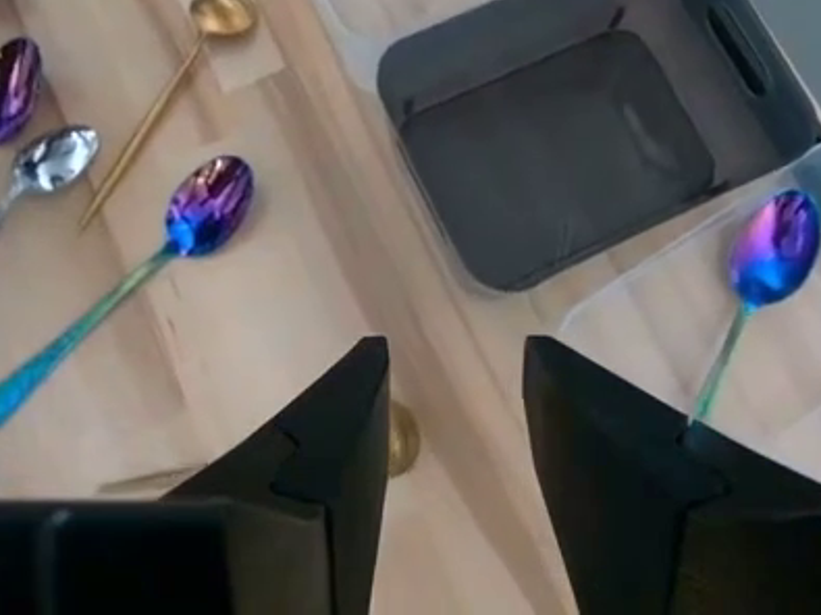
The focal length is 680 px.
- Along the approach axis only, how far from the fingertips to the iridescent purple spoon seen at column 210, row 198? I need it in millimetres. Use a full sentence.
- The fingertips would draw even with the iridescent purple spoon seen at column 210, row 198 after a forward move of 262 mm.
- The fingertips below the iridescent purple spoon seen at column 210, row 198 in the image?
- Yes.
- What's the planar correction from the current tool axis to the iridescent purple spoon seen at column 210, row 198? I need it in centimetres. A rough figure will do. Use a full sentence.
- In the gripper's frame, pointing the fingers straight at the iridescent purple spoon seen at column 210, row 198 calls for a shift of 12 cm to the left and 5 cm down.
